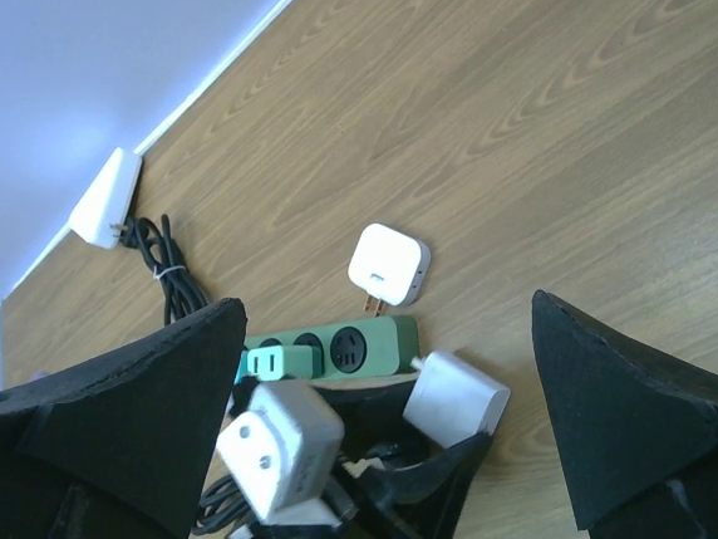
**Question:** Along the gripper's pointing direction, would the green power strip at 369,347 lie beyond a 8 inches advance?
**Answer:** No

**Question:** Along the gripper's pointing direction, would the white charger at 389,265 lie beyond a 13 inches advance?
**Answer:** No

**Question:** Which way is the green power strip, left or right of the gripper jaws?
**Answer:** Left

